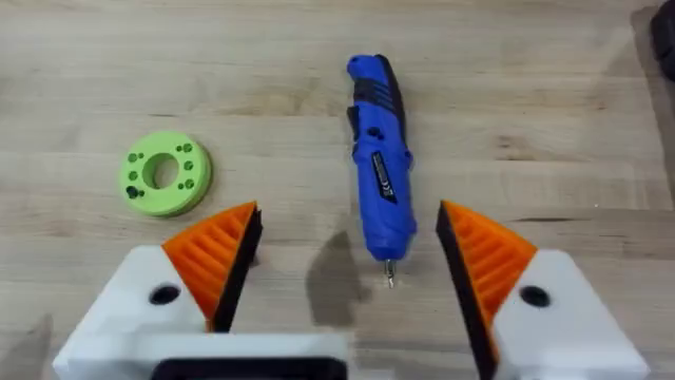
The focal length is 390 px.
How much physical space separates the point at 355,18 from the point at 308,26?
55 millimetres

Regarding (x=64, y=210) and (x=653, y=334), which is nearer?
(x=653, y=334)

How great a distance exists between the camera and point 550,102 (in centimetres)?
39.6

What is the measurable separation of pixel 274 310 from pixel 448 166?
22.2 cm

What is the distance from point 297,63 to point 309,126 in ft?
0.251

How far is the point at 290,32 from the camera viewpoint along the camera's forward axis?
0.442m

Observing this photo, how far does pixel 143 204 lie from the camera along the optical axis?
38.2 centimetres

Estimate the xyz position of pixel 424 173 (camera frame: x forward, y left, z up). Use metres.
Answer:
(0.389, -0.083, 0.011)

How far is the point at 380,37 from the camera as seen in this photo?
0.431 metres

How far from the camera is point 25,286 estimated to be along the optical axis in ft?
1.284

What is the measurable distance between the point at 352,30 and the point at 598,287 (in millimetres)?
358

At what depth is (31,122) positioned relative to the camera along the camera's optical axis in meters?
0.438

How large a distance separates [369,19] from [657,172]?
13.04 inches

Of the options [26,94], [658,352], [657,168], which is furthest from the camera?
[26,94]

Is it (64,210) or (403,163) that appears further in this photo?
(64,210)

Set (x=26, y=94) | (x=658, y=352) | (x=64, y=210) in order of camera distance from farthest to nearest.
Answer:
(x=26, y=94) → (x=64, y=210) → (x=658, y=352)

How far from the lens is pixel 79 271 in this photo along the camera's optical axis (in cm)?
39.1

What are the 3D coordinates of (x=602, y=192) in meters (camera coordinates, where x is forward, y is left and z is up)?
(0.370, -0.251, -0.008)

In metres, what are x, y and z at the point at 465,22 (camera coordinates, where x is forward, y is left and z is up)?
(0.427, -0.137, 0.179)

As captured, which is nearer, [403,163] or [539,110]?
[403,163]

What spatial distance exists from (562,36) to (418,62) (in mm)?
156

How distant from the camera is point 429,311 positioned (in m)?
0.357

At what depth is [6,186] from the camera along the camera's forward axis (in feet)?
1.380
